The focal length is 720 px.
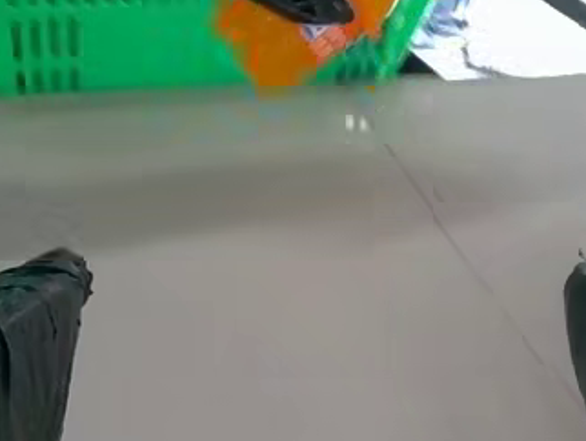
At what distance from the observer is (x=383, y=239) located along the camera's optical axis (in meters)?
0.441

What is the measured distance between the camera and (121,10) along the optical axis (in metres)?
0.476

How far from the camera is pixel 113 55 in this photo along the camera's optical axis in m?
0.498

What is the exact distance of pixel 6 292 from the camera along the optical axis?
0.265ft

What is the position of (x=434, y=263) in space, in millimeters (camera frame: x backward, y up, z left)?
(-432, -26, -83)

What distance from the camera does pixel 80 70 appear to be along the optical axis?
1.635 feet

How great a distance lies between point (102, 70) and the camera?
0.503 meters

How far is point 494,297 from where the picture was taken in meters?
0.415

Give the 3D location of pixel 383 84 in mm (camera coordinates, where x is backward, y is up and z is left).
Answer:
(-587, 110, -72)

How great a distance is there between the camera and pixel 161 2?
0.481 metres

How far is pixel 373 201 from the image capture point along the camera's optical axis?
469 mm
